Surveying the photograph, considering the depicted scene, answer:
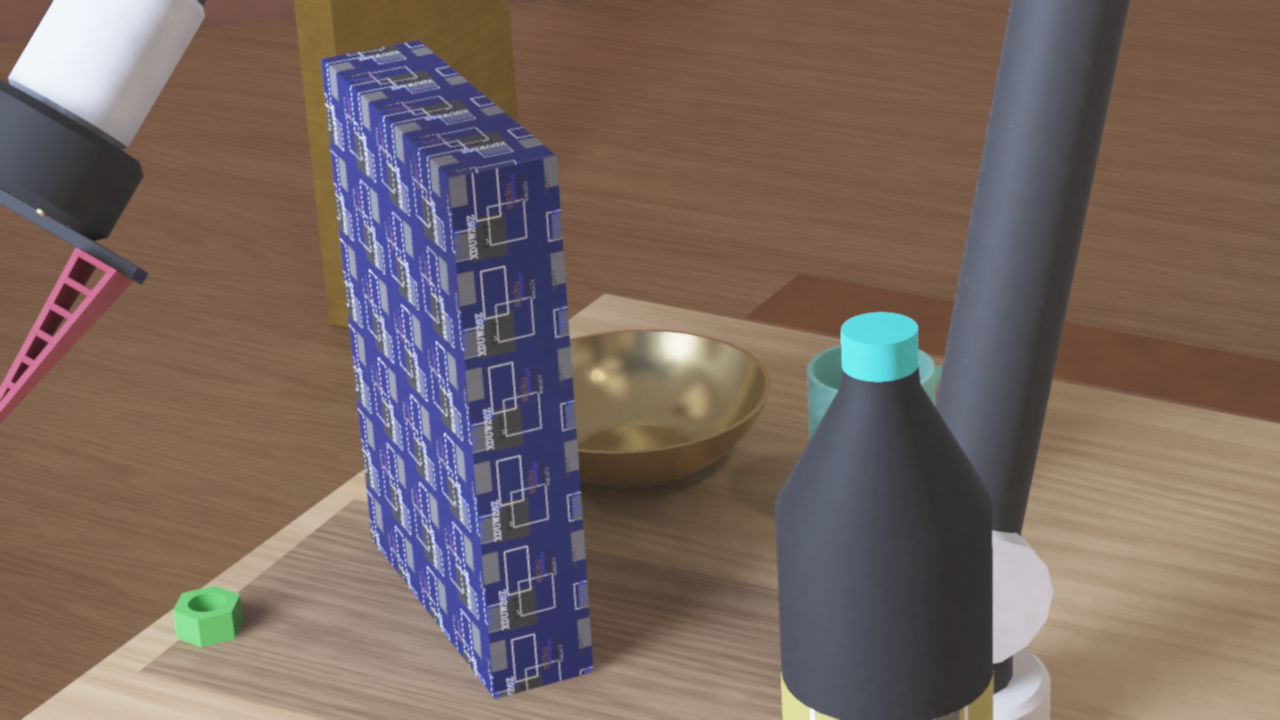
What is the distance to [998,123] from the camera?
52.71 inches

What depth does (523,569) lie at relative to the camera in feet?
4.92

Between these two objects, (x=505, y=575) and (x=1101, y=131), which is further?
(x=505, y=575)

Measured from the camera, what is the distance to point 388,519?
5.385ft

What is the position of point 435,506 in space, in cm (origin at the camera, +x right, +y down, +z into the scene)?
(-10.6, 7.6, 154.7)

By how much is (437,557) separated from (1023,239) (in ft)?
1.28

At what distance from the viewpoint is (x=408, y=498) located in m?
1.59

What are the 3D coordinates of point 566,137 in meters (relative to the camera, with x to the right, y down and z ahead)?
(-0.110, -0.334, 4.471)

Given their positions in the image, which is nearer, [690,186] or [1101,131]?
[1101,131]

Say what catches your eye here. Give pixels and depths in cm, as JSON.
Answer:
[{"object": "nut", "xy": [208, 616], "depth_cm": 158.3}, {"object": "box", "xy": [462, 360], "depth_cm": 144.5}]

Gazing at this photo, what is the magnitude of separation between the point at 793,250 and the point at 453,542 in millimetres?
2539

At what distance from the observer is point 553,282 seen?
4.741 feet

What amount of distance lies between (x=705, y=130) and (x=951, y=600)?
10.865ft

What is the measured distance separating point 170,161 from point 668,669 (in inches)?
120.08

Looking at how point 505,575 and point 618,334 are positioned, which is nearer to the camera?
point 505,575

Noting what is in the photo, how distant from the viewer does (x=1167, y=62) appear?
4622mm

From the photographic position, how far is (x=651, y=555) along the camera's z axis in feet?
5.43

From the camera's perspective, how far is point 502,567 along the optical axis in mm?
1495
